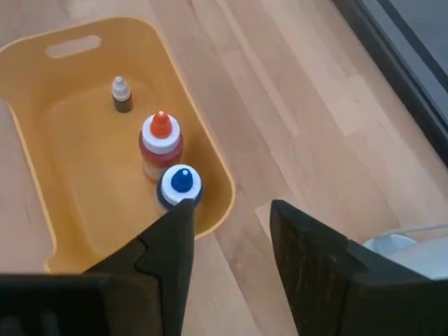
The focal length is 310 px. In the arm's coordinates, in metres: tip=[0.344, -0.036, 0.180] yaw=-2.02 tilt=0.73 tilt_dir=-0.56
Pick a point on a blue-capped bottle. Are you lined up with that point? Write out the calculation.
Blue-capped bottle: pixel (179, 185)
Spot straight below the gripper: (198, 261)
Error right in the image ≈ -0.020 m
Error up in the image ≈ 0.041 m
Image right, in the arm's axes = (cos(yaw), sin(yaw)) = (cos(-2.02), sin(-2.02)) = (-0.434, -0.901)
Image up, in the arm's axes = (-sin(yaw), cos(yaw)) = (0.901, -0.434)
Move = error right · image right + error up · image up = -0.020 · (-0.434, -0.901) + 0.041 · (0.901, -0.434) = (0.046, 0.000) m
New position = tip + move = (0.344, -0.036) + (0.046, 0.000) = (0.390, -0.036) m
Length of the move = √(0.046² + 0.000²) = 0.046 m
Lined up (within 0.02 m)? 0.046 ≥ 0.02, so no
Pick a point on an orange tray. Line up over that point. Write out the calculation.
Orange tray: pixel (96, 191)
Spot straight below the gripper: (198, 261)
Error right in the image ≈ -0.099 m
Error up in the image ≈ 0.062 m
Image right, in the arm's axes = (cos(yaw), sin(yaw)) = (cos(-2.02), sin(-2.02)) = (-0.434, -0.901)
Image up, in the arm's axes = (-sin(yaw), cos(yaw)) = (0.901, -0.434)
Move = error right · image right + error up · image up = -0.099 · (-0.434, -0.901) + 0.062 · (0.901, -0.434) = (0.099, 0.062) m
New position = tip + move = (0.344, -0.036) + (0.099, 0.062) = (0.443, 0.026) m
Length of the move = √(0.099² + 0.062²) = 0.117 m
Lined up before the move (within 0.02 m)? 0.117 ≥ 0.02, so no
